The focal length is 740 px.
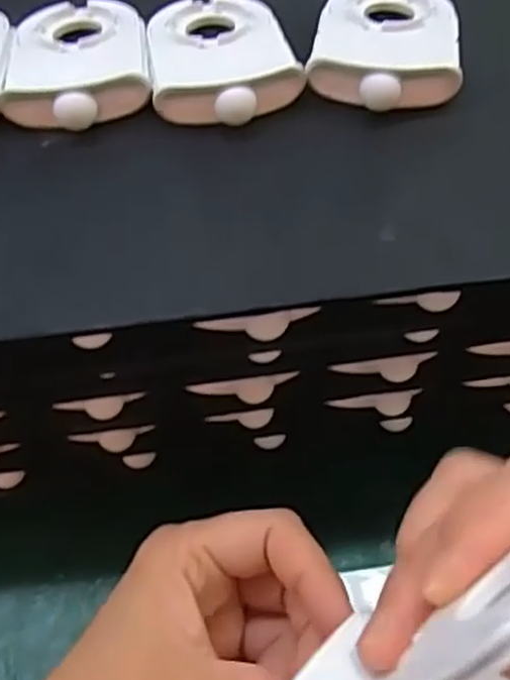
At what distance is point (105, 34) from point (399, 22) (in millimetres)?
125

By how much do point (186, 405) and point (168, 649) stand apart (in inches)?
5.49

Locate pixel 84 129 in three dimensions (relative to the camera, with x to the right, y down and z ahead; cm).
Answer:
(-6.6, -8.2, 28.4)

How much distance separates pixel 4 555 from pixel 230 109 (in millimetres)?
216

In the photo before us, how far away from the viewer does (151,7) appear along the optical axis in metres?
0.325

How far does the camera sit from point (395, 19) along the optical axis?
311mm

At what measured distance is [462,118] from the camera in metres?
0.283

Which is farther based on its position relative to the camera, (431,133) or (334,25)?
(334,25)

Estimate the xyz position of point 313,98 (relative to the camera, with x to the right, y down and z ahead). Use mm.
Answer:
(23, -96, 290)

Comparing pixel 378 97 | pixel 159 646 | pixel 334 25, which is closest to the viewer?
pixel 159 646

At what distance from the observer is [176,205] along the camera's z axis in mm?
254

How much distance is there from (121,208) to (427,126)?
12.1 cm

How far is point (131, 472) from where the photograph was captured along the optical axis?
1.123ft

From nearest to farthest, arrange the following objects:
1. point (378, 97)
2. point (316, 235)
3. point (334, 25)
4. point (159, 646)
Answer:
point (159, 646) → point (316, 235) → point (378, 97) → point (334, 25)

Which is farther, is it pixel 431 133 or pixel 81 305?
pixel 431 133

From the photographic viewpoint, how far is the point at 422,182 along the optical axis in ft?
0.862

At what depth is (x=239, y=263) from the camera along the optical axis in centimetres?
24.3

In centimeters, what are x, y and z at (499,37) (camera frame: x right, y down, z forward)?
(10.4, -12.8, 31.0)

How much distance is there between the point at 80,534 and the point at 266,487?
0.086 metres

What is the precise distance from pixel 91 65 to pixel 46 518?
198mm

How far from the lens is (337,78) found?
28.7cm

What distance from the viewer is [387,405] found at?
0.322 metres

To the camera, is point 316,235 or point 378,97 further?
point 378,97
